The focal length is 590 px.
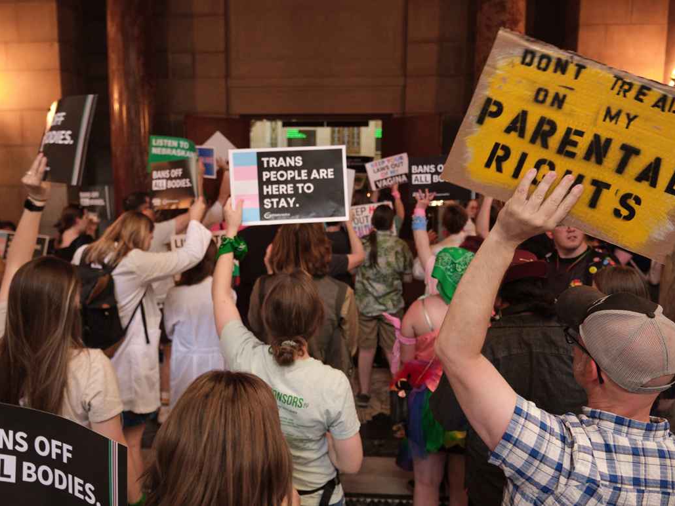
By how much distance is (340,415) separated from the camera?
208 cm

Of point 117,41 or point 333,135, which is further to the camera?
point 333,135

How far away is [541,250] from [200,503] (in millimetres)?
2993

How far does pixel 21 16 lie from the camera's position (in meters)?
8.20

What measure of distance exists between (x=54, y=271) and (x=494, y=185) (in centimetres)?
148

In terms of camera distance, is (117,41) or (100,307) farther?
(117,41)

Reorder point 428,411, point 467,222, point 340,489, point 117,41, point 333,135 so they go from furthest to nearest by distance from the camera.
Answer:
1. point 333,135
2. point 117,41
3. point 467,222
4. point 428,411
5. point 340,489

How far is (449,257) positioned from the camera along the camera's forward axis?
275 centimetres

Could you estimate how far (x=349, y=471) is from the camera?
7.07ft

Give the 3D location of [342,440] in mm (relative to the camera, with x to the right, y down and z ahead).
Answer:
(18, 669, 2116)

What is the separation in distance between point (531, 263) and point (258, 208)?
162cm

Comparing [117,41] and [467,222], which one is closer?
[467,222]

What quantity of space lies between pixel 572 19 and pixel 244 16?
15.0 feet

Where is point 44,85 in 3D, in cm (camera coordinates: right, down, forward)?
(-416, -238, 833)

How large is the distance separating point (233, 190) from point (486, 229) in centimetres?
192

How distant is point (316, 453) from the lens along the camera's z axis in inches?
86.6

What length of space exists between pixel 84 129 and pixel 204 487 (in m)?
2.17

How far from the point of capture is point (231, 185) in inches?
130

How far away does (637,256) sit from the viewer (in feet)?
16.2

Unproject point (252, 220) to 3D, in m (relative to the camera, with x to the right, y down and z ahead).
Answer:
(-0.48, -0.18, 3.30)

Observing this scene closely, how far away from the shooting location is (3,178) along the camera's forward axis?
833cm

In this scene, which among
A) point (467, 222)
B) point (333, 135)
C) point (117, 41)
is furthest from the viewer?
point (333, 135)

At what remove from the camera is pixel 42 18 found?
8.23 meters
